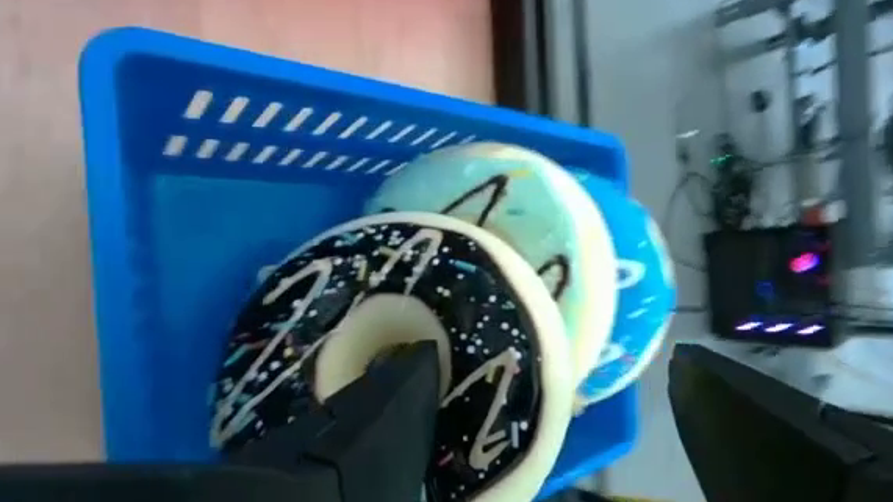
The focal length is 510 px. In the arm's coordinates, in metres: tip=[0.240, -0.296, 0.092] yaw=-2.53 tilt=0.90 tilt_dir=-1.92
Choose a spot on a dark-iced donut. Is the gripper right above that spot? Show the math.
Dark-iced donut: at (468, 341)
Where the gripper would land: (551, 360)
Gap right in the image ≈ -0.016 m
Gap up in the image ≈ 0.004 m
Image right, in the arm's axes = (cos(yaw), sin(yaw)) = (cos(-2.53), sin(-2.53)) = (-0.819, -0.574)
Image up, in the arm's axes = (-sin(yaw), cos(yaw)) = (0.574, -0.819)
Move = gap right · image right + gap up · image up = -0.016 · (-0.819, -0.574) + 0.004 · (0.574, -0.819) = (0.015, 0.006) m
Goal = tip + move = (0.240, -0.296) + (0.015, 0.006) = (0.255, -0.290) m
Distance to move = √(0.015² + 0.006²) = 0.016 m
Lined up (within 0.02 m)? 0.016 < 0.02, so yes
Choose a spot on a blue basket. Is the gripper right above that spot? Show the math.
Blue basket: at (157, 224)
Where the gripper would land: (551, 360)
Gap right in the image ≈ -0.056 m
Gap up in the image ≈ 0.033 m
Image right, in the arm's axes = (cos(yaw), sin(yaw)) = (cos(-2.53), sin(-2.53)) = (-0.819, -0.574)
Image up, in the arm's axes = (-sin(yaw), cos(yaw)) = (0.574, -0.819)
Move = gap right · image right + gap up · image up = -0.056 · (-0.819, -0.574) + 0.033 · (0.574, -0.819) = (0.065, 0.005) m
Goal = tip + move = (0.240, -0.296) + (0.065, 0.005) = (0.305, -0.291) m
Distance to move = √(0.065² + 0.005²) = 0.065 m
Lined up (within 0.02 m)? 0.065 ≥ 0.02, so no
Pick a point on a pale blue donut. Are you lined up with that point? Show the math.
Pale blue donut: at (557, 224)
Where the gripper would land: (551, 360)
Gap right in the image ≈ 0.014 m
Gap up in the image ≈ 0.033 m
Image right, in the arm's axes = (cos(yaw), sin(yaw)) = (cos(-2.53), sin(-2.53)) = (-0.819, -0.574)
Image up, in the arm's axes = (-sin(yaw), cos(yaw)) = (0.574, -0.819)
Move = gap right · image right + gap up · image up = 0.014 · (-0.819, -0.574) + 0.033 · (0.574, -0.819) = (0.007, -0.035) m
Goal = tip + move = (0.240, -0.296) + (0.007, -0.035) = (0.247, -0.331) m
Distance to move = √(0.007² + (-0.035)²) = 0.036 m
Lined up (within 0.02 m)? 0.036 ≥ 0.02, so no
